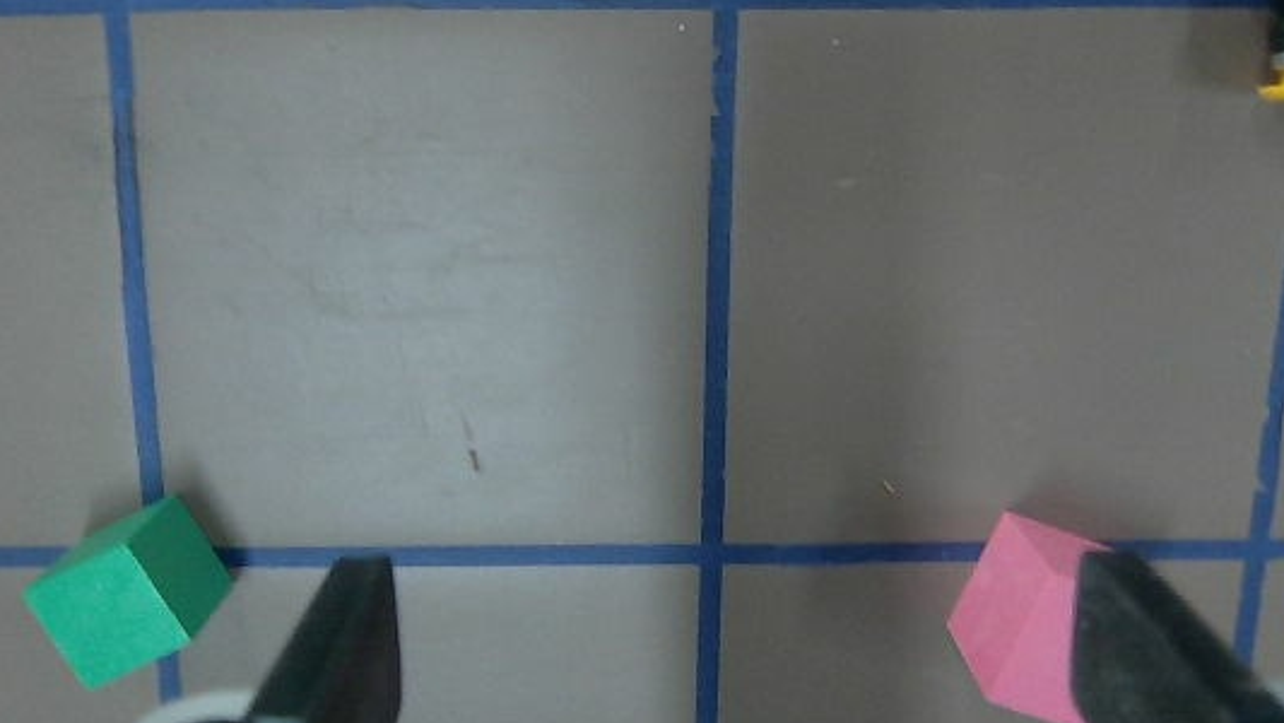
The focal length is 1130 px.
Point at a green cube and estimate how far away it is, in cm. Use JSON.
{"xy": [128, 596], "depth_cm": 43.6}
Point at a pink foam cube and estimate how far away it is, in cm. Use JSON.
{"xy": [1010, 620], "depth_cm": 44.6}
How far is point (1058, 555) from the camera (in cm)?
45.5
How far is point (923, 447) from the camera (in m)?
0.482
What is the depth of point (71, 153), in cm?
45.1
